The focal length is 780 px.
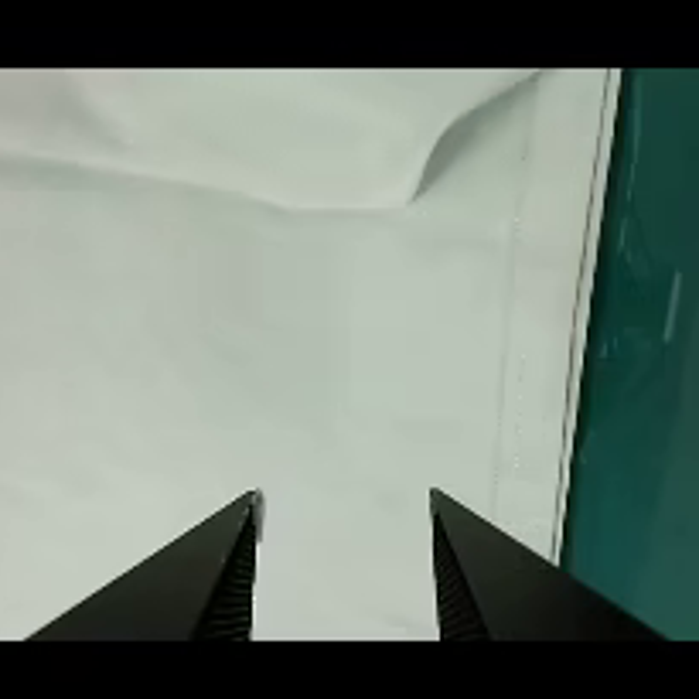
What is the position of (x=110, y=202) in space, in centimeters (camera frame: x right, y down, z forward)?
(-8.9, -5.5, 29.0)

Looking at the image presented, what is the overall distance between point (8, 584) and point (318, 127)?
253 mm

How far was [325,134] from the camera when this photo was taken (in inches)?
10.40

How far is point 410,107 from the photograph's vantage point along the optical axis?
25.6 cm

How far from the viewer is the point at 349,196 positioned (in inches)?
10.57

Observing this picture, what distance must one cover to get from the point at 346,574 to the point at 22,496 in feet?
0.488

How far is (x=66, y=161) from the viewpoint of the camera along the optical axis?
0.945 ft

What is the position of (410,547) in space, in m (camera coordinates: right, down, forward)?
(0.024, 0.077, 0.301)

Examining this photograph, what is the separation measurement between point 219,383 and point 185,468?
42mm

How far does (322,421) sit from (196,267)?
7.4 cm

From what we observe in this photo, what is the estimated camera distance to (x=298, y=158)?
26.8 centimetres

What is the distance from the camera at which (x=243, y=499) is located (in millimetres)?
159

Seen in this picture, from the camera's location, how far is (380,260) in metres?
0.274

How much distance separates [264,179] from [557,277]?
0.342ft

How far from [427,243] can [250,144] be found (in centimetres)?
6.9

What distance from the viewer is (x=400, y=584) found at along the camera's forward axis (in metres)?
0.307

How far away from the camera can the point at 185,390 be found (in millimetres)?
306

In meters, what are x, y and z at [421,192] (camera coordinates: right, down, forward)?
(0.023, -0.052, 0.264)
